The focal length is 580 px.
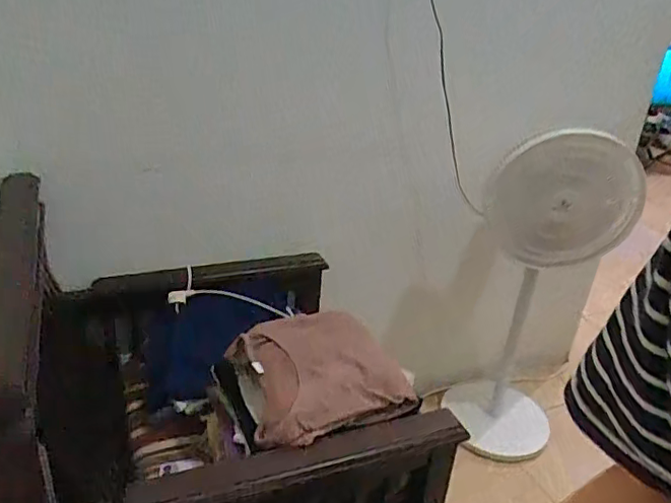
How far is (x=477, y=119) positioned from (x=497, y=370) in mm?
975

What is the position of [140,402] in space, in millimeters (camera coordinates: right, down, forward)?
(-391, 303, 1171)

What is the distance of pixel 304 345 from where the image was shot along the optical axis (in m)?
1.013

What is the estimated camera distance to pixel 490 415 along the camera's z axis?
1.715 m

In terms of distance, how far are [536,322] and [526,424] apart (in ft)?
0.991

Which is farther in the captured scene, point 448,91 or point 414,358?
point 414,358

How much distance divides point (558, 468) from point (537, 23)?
118.8 centimetres

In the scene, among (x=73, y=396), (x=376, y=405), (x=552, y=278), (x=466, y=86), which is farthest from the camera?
(x=552, y=278)

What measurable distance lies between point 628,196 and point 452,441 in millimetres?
761

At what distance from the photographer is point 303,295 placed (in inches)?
54.49

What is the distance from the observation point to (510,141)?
1.274m

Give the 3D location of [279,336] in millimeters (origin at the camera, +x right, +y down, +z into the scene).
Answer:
(-94, 143, 983)

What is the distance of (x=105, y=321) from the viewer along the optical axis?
1132mm

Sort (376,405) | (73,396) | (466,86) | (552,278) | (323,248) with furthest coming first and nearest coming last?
(552,278) > (323,248) > (466,86) > (73,396) > (376,405)

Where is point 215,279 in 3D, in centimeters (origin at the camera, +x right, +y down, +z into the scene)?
(-26.4, 6.2, 128.4)

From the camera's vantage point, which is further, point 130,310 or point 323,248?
point 323,248

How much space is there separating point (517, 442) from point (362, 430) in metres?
0.954

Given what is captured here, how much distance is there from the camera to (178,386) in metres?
1.224

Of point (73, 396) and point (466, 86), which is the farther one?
point (466, 86)

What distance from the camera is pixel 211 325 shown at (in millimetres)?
1253

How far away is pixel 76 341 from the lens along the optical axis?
110.4 cm

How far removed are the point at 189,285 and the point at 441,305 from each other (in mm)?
793

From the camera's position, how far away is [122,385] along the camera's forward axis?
1.156 meters
